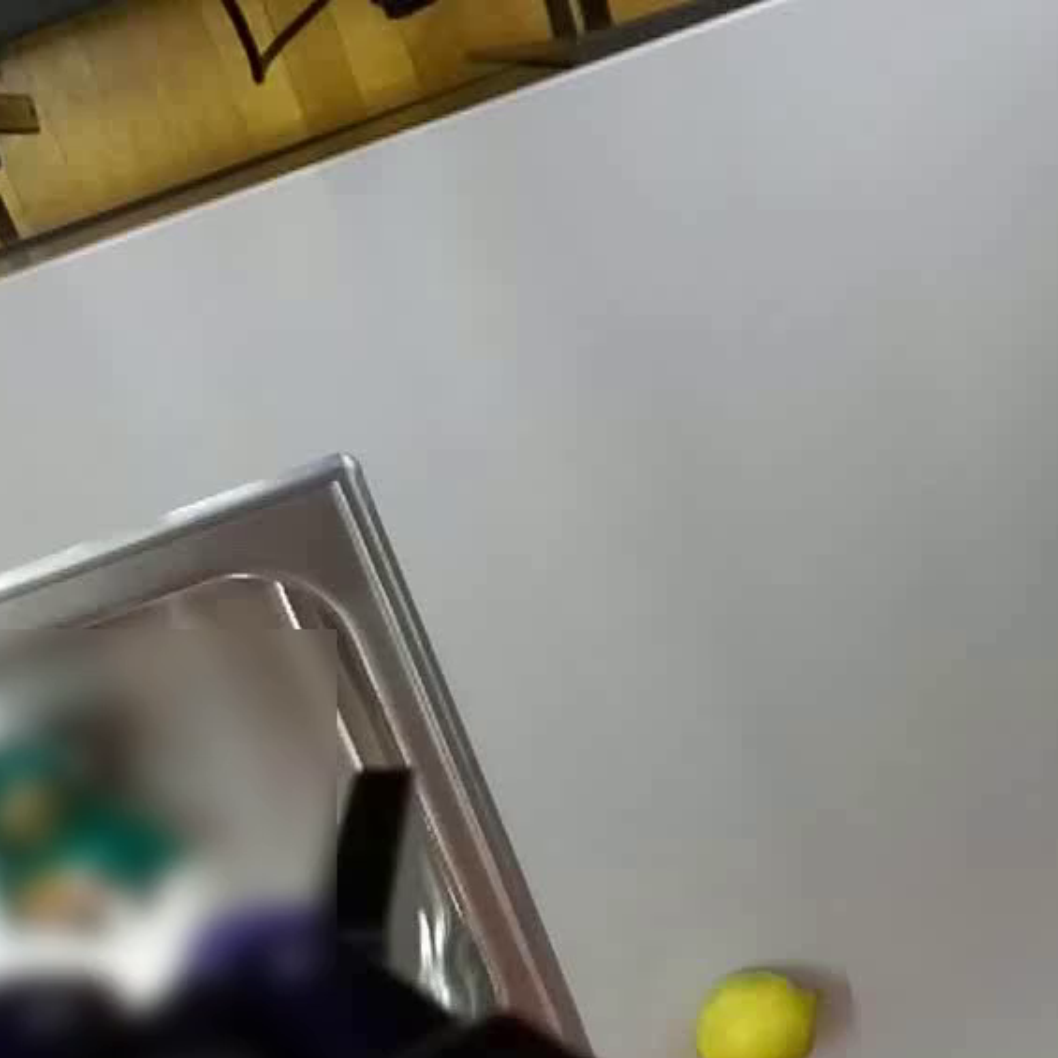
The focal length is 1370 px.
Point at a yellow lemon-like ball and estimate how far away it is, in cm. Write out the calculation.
Location: (759, 1025)
Opposite edges: (700, 1014), (815, 1039)
Size in the image = sqrt((815 - 700)^2 + (1039 - 1014)^2) = 118 px
True size ≈ 5.9 cm
Distance = focal length * true size / size in the image = 1370 * 5.9 / 118 = 68.5 cm
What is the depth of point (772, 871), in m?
0.695
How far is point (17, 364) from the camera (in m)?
0.561
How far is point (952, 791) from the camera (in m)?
0.686
